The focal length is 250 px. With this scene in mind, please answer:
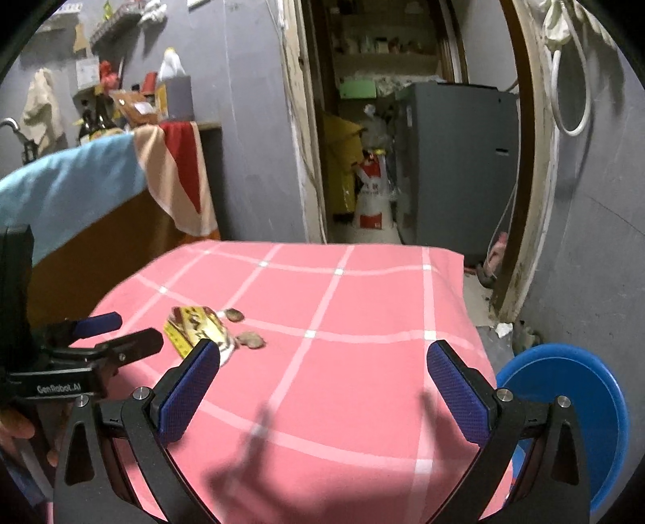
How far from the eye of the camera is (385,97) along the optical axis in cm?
127.2

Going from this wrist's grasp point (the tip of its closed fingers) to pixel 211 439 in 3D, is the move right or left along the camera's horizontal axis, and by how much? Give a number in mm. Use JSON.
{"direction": "left", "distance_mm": 77}

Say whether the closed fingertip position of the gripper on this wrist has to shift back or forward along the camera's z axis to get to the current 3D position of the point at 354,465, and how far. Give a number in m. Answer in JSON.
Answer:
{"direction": "back", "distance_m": 0.018}

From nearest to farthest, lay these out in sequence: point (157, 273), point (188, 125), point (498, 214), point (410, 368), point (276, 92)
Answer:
point (410, 368), point (157, 273), point (188, 125), point (276, 92), point (498, 214)

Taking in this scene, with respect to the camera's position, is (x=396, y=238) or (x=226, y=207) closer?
(x=226, y=207)

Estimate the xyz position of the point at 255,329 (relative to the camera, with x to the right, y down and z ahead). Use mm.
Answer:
(-63, 60, 233)

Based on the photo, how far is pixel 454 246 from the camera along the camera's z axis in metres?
1.02

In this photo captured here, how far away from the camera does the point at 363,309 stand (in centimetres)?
23.7

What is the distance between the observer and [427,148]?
0.81m

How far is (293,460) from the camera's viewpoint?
0.12 metres

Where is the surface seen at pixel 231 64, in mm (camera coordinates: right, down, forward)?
(-240, -558, 472)

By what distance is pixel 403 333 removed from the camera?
0.19 metres

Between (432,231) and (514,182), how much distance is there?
473mm

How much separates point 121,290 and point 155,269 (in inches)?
2.65

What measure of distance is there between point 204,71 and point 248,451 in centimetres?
82.7

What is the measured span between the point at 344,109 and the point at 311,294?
1650mm

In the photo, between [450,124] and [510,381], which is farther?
[450,124]

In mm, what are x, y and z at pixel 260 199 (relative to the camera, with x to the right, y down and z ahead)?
(-171, -198, 685)

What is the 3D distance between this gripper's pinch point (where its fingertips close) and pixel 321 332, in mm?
94

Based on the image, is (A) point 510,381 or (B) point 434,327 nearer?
(B) point 434,327

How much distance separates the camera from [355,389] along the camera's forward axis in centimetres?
16.0

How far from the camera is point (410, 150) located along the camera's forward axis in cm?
94.6

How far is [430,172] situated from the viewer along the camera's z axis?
864 millimetres

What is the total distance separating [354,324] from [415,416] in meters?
0.11

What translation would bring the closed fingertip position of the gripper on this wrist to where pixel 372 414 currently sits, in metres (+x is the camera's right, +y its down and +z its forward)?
(0.034, 0.060, 0.010)

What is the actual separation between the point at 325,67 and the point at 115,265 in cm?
180.2

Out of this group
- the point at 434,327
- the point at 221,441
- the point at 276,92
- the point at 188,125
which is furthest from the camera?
the point at 276,92
